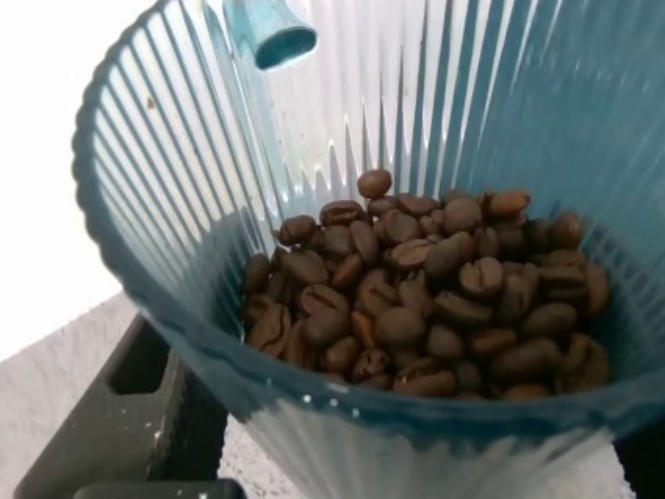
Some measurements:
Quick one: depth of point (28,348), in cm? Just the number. 48.3
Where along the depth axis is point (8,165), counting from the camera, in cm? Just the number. 33.9
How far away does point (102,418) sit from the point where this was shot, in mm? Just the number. 74
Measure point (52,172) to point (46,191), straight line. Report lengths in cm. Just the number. 1.8
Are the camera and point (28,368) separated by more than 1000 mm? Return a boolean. False
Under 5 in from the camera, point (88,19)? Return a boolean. False
